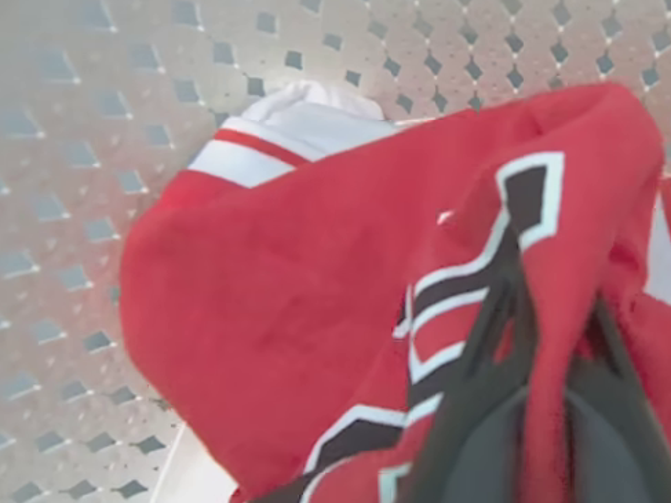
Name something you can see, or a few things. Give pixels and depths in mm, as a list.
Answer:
- clothing [303, 319]: 147 mm

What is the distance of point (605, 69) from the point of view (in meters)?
0.158

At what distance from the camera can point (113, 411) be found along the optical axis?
183 mm

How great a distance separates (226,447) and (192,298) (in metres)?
0.032

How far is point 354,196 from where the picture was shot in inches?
5.69

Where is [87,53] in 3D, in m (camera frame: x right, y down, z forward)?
(-0.045, -0.037, 0.142)

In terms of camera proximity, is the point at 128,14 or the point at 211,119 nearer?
the point at 128,14

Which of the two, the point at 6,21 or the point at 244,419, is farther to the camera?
the point at 244,419

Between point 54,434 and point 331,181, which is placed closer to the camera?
point 331,181

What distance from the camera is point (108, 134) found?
153 millimetres

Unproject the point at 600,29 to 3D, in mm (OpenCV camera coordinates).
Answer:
(60, -52, 147)

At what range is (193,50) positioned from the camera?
0.518ft

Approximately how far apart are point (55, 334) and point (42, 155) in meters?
0.040

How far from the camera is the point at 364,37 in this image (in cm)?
17.4

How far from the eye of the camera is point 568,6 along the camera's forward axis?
0.146 metres

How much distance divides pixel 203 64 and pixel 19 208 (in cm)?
4.7

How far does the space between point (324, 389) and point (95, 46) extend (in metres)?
0.079

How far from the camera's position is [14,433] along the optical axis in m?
0.161
